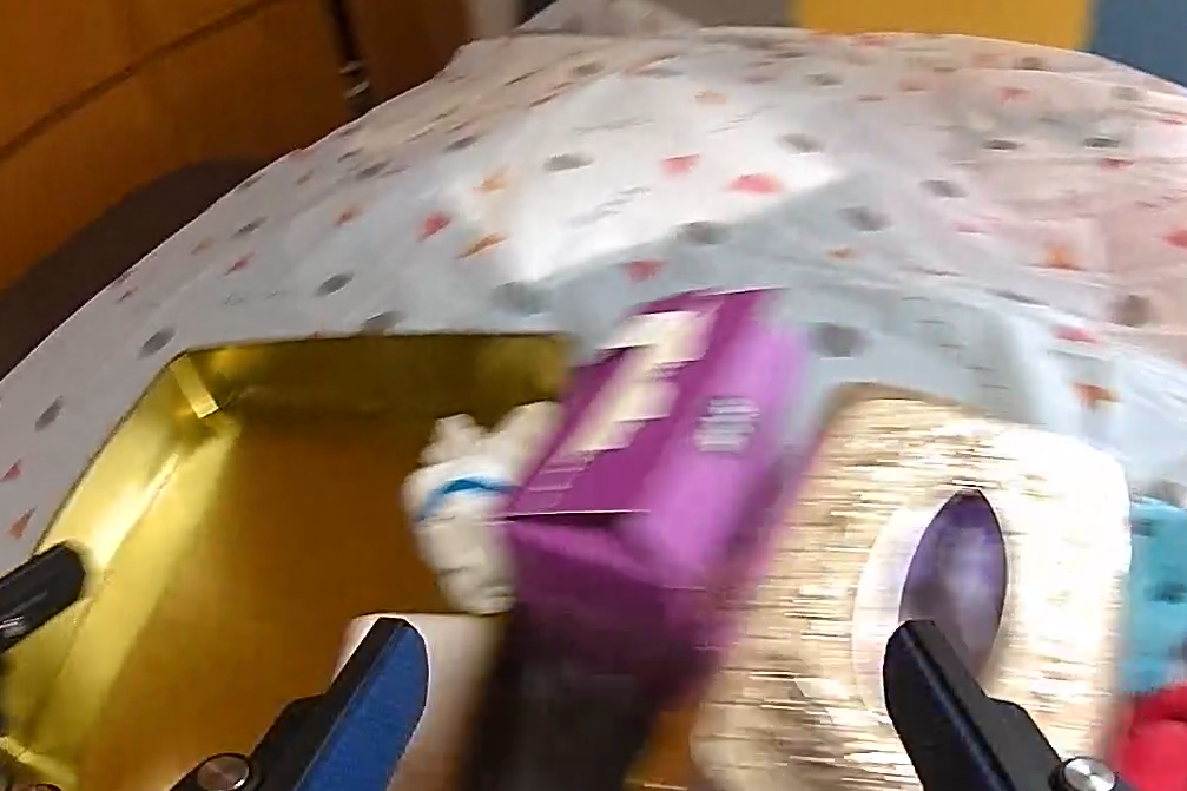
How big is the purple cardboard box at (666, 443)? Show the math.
Real span ≈ 13.3 cm
Edge pixels: (570, 659), (734, 293)
Apparent span = sqrt((734 - 570)^2 + (659 - 293)^2) = 401 px
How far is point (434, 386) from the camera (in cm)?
39.0
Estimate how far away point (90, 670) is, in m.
0.287
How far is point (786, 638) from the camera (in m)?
0.182
